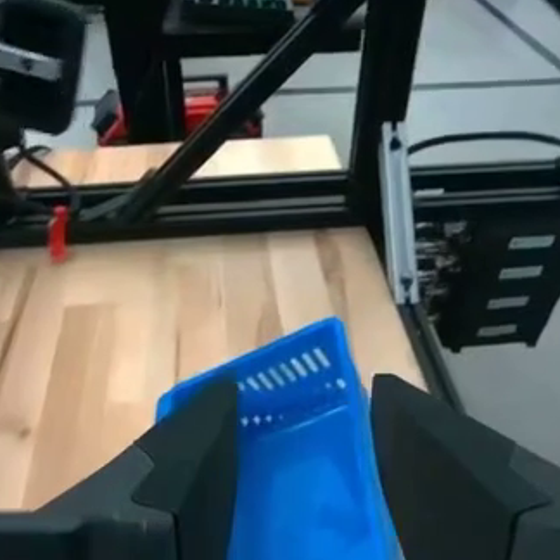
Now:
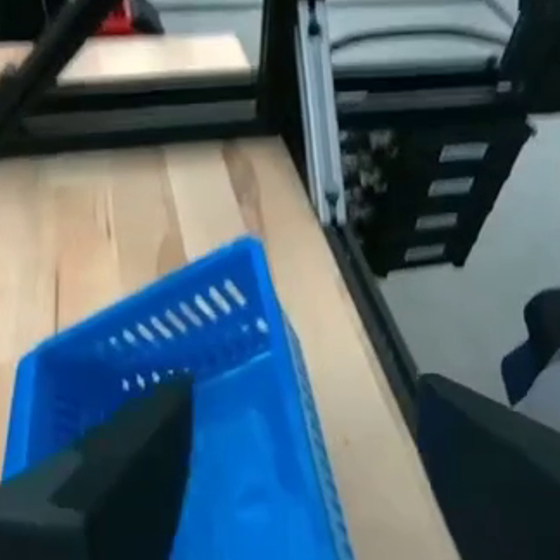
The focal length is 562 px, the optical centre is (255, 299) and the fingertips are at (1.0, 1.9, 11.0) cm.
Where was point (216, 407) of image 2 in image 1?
[300, 447]
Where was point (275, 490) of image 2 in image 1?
[345, 512]
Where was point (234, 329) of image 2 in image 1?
[320, 385]
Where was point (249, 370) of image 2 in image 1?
[329, 419]
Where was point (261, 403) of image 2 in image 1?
[338, 444]
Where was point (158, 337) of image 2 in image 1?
[262, 389]
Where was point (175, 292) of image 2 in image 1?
[276, 355]
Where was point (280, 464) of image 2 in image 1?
[348, 494]
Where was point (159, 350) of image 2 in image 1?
[264, 398]
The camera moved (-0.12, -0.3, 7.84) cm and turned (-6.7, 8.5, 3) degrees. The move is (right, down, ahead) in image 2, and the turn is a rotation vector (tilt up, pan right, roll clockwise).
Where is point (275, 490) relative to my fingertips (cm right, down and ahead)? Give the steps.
Match in image 1: (345, 512)
Lens distortion: small
With the camera's turn undone = (345, 512) rotated by (6.7, -8.5, -3) degrees = (268, 435)
Shift in y = 435 − 490 = -55 px
Pixels from centre = 435 − 299 = 136 px
Depth = (focal length × move down − pixels from centre × move ahead) ÷ shift = (562 × (-0.3) − 136 × 7.84) ÷ (-55) = (-168.6 − 1066.24) ÷ (-55) = -1234.84 ÷ (-55) = 22.5 cm
Right of the camera = (x − centre x) × depth ÷ focal length = (275 − 255) × 22.5 ÷ 562 = 0.8 cm
Down from the camera = (y − centre y) × depth ÷ focal length = (490 − 299) × 22.5 ÷ 562 = 7.6 cm
Offset = (right, down, depth) − fingertips = (0.8, 7.6, 22.5) − (1.0, 1.9, 11.0) = (-0.2, 5.7, 11.5) cm
Between the fingers? no
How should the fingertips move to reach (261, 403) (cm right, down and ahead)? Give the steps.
Match in image 1: (338, 444)
Lens distortion: small
With the camera's turn undone = (338, 444) rotated by (6.7, -8.5, -3) degrees = (259, 372)
Shift in y = 372 − 403 = -31 px
Pixels from centre = 372 − 299 = 73 px
Depth = (focal length × move down − pixels from centre × move ahead) ÷ shift = (562 × (-0.3) − 73 × 7.84) ÷ (-31) = (-168.6 − 572.32) ÷ (-31) = -740.92 ÷ (-31) = 23.9 cm
Right of the camera = (x − centre x) × depth ÷ focal length = (261 − 255) × 23.9 ÷ 562 = 0.3 cm
Down from the camera = (y − centre y) × depth ÷ focal length = (403 − 299) × 23.9 ÷ 562 = 4.4 cm
Offset = (right, down, depth) − fingertips = (0.3, 4.4, 23.9) − (1.0, 1.9, 11.0) = (-0.7, 2.5, 12.9) cm
Between the fingers? no
